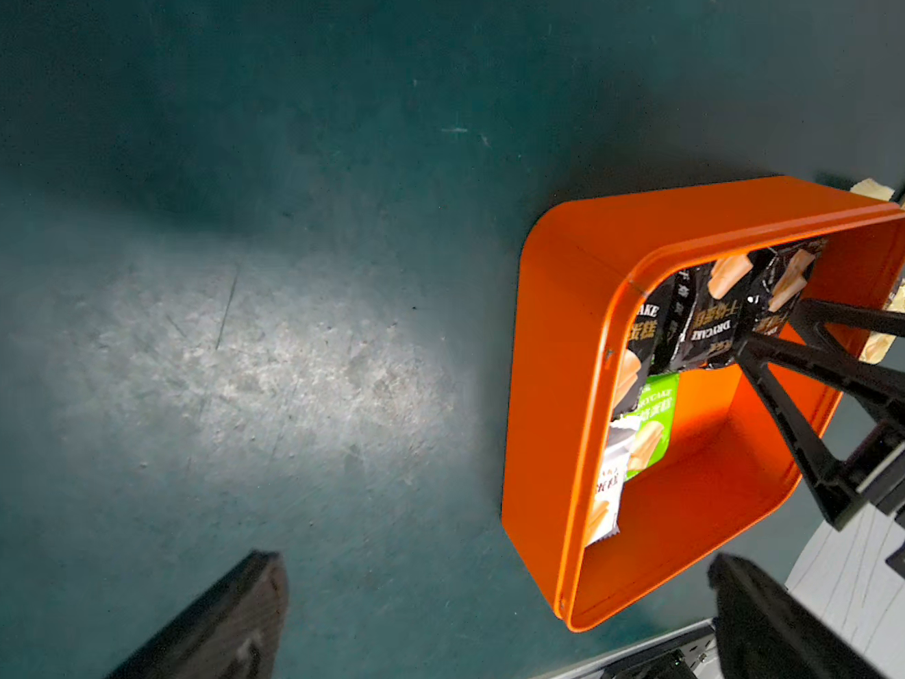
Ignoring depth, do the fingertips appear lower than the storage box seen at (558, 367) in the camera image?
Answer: Yes.
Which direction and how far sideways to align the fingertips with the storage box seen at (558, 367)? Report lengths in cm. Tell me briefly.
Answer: 2.1 cm right to line up with the storage box seen at (558, 367).
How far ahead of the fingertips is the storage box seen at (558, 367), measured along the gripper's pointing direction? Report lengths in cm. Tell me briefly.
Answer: The storage box seen at (558, 367) is 8.1 cm ahead.
